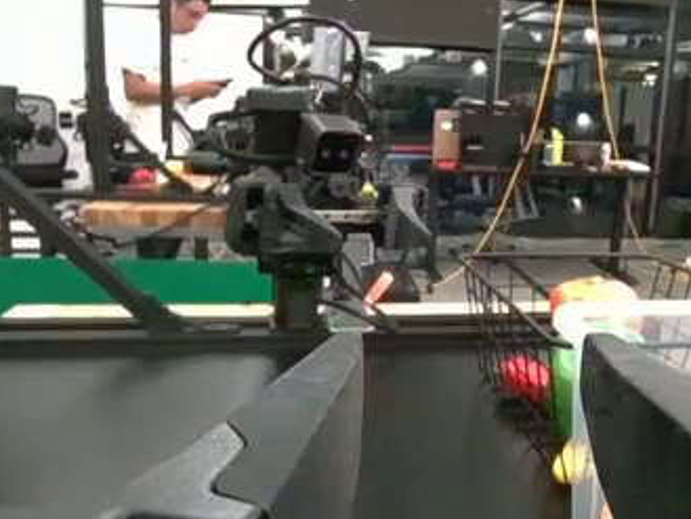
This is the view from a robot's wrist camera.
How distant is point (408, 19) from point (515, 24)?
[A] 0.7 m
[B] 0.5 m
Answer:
A
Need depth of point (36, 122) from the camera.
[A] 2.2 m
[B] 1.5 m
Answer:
A
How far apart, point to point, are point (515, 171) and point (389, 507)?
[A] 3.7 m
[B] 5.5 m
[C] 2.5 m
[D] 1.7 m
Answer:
A
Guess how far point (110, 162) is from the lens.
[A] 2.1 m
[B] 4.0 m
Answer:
A
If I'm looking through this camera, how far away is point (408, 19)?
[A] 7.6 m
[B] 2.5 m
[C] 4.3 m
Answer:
C
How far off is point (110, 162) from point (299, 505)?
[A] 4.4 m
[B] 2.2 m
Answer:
B
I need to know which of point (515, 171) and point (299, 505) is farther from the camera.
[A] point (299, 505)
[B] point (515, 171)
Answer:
B
